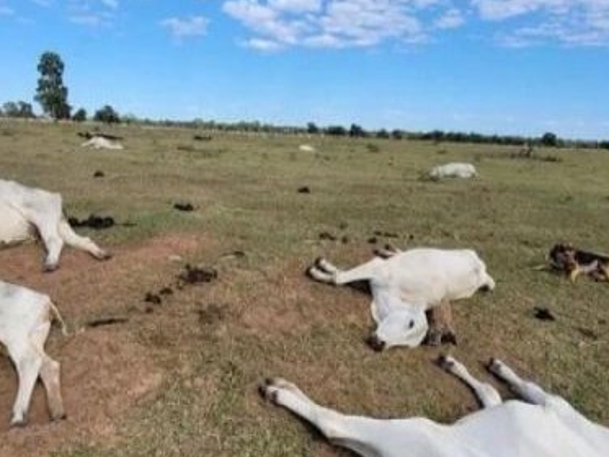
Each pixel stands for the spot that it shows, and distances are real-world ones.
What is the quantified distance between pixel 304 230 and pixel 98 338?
5.26m

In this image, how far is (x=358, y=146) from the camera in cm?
4068

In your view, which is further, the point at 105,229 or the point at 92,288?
the point at 105,229

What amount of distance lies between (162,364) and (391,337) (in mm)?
1982

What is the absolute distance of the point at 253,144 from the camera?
34.6m

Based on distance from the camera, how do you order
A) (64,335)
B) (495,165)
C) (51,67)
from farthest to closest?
1. (51,67)
2. (495,165)
3. (64,335)

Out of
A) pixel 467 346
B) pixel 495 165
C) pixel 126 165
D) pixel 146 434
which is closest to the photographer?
pixel 146 434

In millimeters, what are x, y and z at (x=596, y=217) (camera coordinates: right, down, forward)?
(6387, -204, 13913)

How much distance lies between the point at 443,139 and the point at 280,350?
5913 cm

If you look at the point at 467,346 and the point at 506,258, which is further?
the point at 506,258

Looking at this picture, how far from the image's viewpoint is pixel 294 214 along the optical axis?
1137 centimetres

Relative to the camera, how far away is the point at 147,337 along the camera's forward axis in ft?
16.0

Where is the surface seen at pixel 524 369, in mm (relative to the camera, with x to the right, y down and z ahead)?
(1893, 1220, 5326)

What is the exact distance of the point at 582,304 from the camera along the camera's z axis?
719 centimetres

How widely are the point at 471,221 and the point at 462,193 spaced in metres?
4.82

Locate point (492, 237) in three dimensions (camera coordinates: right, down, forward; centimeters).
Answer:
(316, 17, 1062)

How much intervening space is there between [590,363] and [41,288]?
5069 mm

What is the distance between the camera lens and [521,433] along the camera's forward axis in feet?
11.2

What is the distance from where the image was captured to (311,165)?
23797 millimetres

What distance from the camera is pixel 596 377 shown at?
535cm

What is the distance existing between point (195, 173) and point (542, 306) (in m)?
12.2

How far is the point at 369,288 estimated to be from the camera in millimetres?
6363
